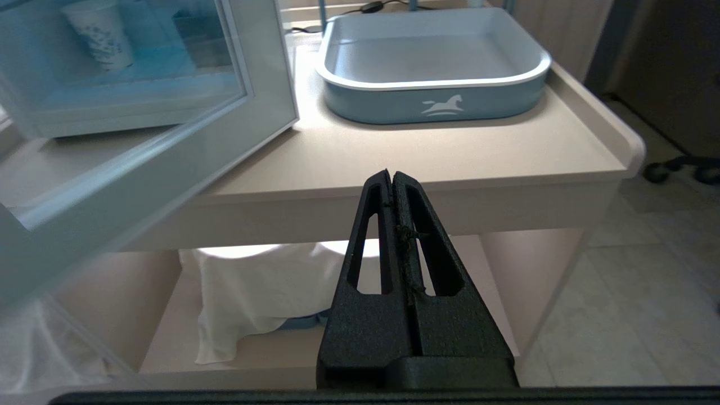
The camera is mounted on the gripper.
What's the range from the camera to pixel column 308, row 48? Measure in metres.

Around 0.755 m.

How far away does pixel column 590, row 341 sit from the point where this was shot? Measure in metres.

Maybe 1.186 m.

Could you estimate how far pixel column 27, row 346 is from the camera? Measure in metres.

Maybe 0.768 m.

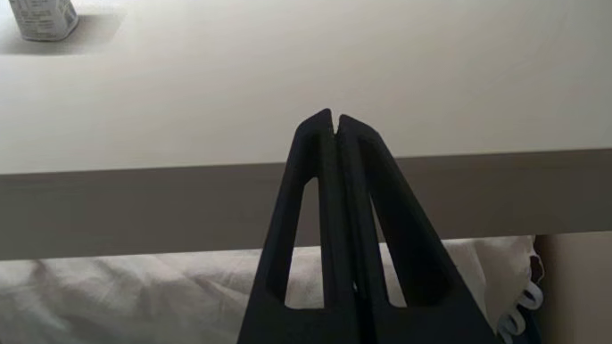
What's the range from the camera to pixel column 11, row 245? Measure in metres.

Around 0.426 m.

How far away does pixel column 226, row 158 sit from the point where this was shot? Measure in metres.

Maybe 0.384 m.

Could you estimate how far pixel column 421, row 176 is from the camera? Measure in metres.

Maybe 0.398 m.

